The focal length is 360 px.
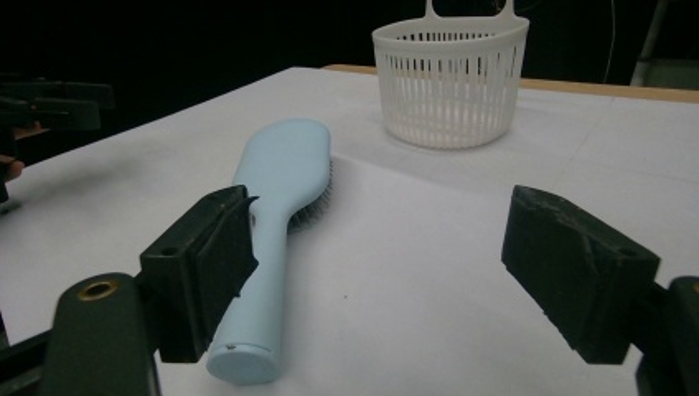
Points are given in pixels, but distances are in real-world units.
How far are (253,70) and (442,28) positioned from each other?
798 mm

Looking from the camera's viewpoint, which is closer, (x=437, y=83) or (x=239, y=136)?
(x=437, y=83)

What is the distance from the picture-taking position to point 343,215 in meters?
0.26

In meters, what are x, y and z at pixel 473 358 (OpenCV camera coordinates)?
(0.055, 0.071, 0.157)

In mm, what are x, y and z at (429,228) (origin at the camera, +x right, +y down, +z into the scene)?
(53, 20, 234)

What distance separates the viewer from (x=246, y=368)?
0.15 meters

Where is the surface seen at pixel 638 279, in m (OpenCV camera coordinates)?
(0.054, 0.015, 0.066)

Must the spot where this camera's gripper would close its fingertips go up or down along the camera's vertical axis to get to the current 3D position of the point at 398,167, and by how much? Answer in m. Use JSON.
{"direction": "up", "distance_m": 0.032}

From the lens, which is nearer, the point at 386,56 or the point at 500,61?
the point at 500,61

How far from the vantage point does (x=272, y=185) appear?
236 mm

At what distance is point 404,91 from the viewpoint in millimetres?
309

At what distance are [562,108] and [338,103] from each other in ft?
0.84

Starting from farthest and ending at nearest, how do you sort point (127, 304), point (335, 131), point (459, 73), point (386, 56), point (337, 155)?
point (335, 131) > point (337, 155) > point (386, 56) > point (459, 73) > point (127, 304)

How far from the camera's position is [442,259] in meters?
0.21

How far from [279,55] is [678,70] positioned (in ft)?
4.58

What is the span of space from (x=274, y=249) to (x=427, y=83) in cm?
18.3

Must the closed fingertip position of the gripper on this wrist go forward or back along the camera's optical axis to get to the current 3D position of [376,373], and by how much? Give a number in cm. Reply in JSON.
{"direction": "forward", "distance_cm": 4.6}

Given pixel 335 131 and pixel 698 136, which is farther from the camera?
pixel 335 131

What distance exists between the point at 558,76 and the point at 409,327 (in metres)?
1.67

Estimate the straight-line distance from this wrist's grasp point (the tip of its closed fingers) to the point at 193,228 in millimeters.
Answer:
56

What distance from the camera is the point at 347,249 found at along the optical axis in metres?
0.23

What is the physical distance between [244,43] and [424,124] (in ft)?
2.76

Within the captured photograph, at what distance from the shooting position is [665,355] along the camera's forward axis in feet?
0.20

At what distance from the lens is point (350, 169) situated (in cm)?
31.4

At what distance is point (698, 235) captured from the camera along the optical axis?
197 millimetres

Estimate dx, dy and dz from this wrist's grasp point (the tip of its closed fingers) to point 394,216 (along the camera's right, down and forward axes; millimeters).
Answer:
(23, 7, 137)

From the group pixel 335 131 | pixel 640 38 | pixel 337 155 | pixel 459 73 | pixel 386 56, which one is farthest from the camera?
pixel 640 38
